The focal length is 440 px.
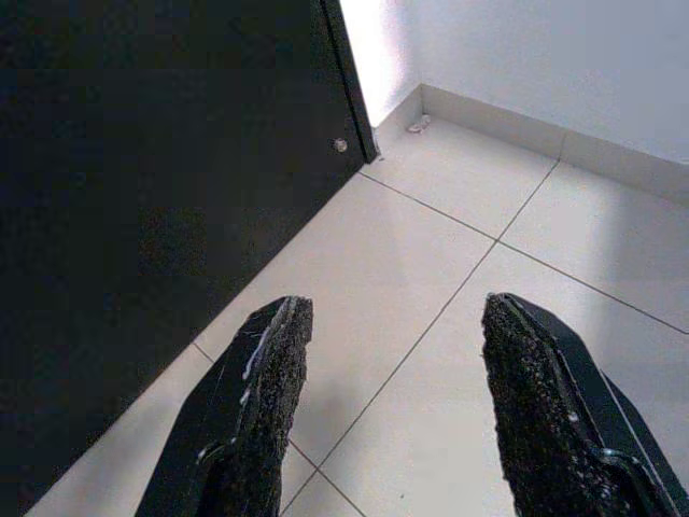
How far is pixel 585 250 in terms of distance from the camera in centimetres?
88.0

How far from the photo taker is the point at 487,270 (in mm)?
905

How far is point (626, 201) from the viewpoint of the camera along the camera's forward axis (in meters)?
0.916

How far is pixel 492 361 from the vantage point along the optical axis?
10.4cm

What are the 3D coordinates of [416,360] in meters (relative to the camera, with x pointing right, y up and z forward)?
(0.132, -0.213, 0.839)

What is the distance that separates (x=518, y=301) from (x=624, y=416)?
0.035 m

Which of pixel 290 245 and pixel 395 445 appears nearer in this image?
pixel 395 445

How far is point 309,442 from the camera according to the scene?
0.806 meters

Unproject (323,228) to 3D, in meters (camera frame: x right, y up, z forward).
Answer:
(-0.059, 0.051, 1.065)

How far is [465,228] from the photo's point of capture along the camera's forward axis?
97.0 cm

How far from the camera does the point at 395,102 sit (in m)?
1.109

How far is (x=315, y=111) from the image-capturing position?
0.922 meters

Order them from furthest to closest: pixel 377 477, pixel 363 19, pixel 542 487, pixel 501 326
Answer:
pixel 363 19
pixel 377 477
pixel 501 326
pixel 542 487

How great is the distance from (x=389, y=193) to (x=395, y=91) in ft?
0.842

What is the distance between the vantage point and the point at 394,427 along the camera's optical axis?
786 millimetres

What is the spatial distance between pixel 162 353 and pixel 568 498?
0.970m

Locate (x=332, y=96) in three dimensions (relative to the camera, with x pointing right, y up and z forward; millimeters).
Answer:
(-33, 328, 935)

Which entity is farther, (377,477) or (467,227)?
(467,227)

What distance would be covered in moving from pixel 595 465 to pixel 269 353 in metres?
0.057

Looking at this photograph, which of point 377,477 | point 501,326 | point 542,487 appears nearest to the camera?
point 542,487

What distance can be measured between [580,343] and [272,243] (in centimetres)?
96.7

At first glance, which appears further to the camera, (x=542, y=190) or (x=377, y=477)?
(x=542, y=190)

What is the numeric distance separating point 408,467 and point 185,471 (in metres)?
0.776
